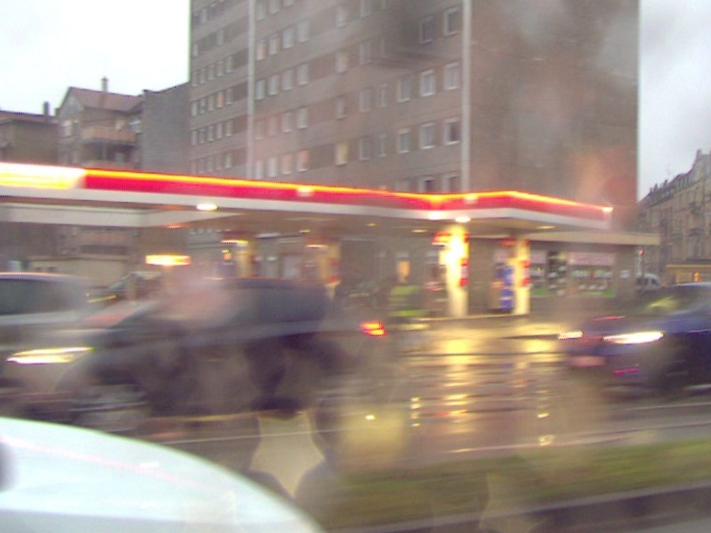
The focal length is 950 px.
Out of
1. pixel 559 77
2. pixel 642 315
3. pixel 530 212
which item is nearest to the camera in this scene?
pixel 642 315

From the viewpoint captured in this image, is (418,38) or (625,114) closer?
(418,38)

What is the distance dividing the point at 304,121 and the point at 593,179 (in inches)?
767

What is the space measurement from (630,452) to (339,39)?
3.56 metres

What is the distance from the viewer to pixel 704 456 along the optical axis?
674 centimetres

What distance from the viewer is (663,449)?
23.1ft

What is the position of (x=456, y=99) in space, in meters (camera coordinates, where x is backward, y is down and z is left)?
(-48.56, -8.25, -5.26)

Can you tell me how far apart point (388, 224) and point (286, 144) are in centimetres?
5919

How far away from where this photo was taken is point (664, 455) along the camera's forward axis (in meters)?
6.75

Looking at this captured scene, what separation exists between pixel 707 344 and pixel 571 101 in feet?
134

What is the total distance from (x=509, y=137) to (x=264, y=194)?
22.1 m

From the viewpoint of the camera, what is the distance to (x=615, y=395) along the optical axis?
1274 centimetres

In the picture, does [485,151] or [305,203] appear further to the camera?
[485,151]

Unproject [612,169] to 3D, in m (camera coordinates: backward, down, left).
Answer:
(-53.74, -5.31, -14.70)

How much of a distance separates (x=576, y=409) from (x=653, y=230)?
44525mm

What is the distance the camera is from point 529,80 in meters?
50.3

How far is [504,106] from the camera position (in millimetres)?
49266

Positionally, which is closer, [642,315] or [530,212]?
[642,315]

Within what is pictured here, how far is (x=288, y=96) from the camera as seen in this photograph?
2516 inches

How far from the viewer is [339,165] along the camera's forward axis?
191ft

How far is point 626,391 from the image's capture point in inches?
510

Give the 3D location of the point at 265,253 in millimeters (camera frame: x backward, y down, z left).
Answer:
(-66287, -871, 6273)

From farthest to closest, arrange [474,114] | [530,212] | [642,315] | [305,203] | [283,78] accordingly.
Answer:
1. [283,78]
2. [474,114]
3. [530,212]
4. [305,203]
5. [642,315]
